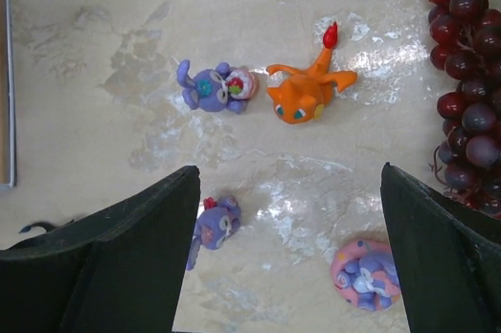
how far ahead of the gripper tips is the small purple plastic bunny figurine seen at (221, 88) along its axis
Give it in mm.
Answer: Still 146 mm.
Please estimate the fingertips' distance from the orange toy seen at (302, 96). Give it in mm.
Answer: About 134 mm.
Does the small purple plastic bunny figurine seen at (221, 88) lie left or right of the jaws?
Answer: Looks like left.
